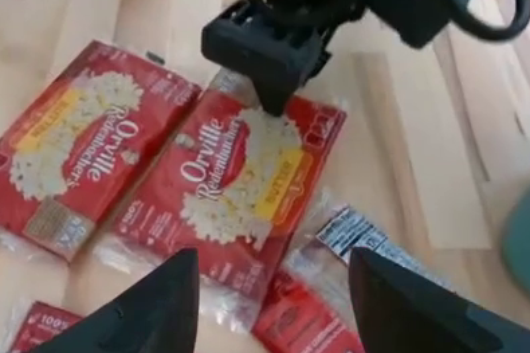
Input: If this photo were placed immediately to the left of another photo, would the red popcorn bag near (46, 181) be closer to the join than to this photo's outer edge?
Output: No
Input: If the image is split into two equal columns numbered 0 and 1 from the right, which holds the red popcorn bag near (46, 181), column 0 or column 1?
Output: Column 1
